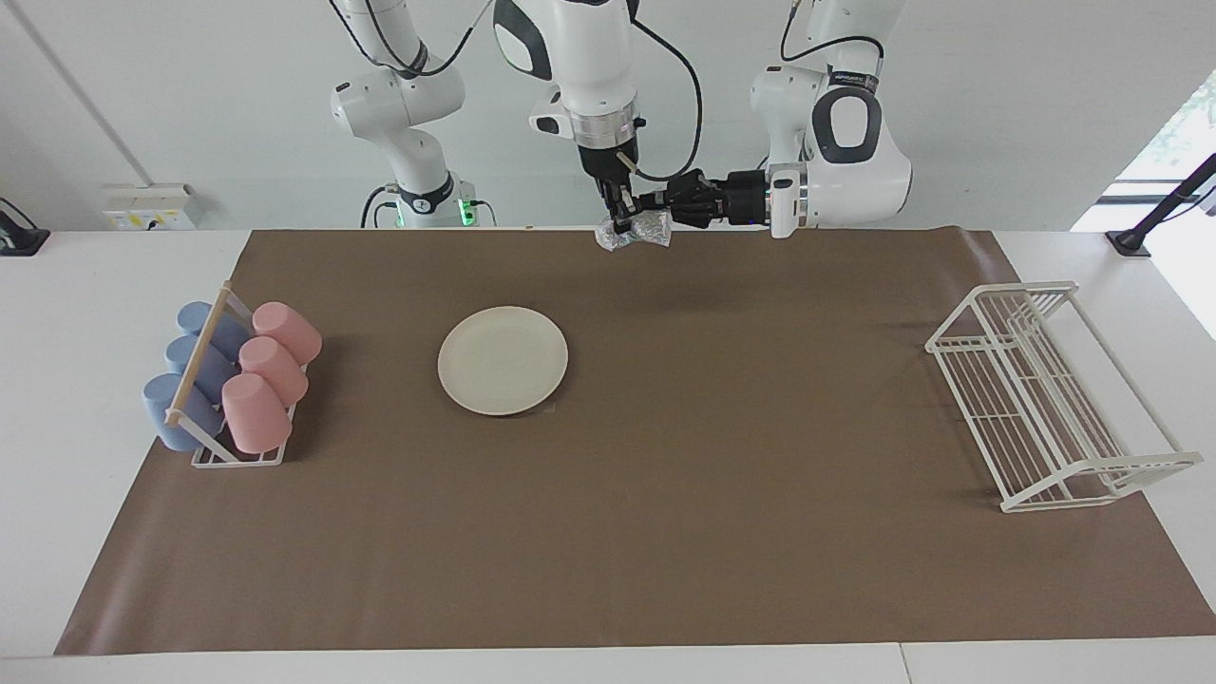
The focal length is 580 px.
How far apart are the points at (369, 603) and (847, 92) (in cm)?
93.8
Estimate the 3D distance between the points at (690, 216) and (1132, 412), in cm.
86.7
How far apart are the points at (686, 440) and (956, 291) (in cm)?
65.6
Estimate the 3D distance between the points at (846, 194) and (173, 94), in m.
1.808
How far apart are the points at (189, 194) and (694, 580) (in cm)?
197.5
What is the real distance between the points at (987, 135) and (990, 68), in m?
0.246
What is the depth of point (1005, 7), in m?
1.514
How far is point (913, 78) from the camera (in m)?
1.671
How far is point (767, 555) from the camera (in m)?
0.859
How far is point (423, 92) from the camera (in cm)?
109.3
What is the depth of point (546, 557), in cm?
85.3
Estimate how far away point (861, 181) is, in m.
0.738
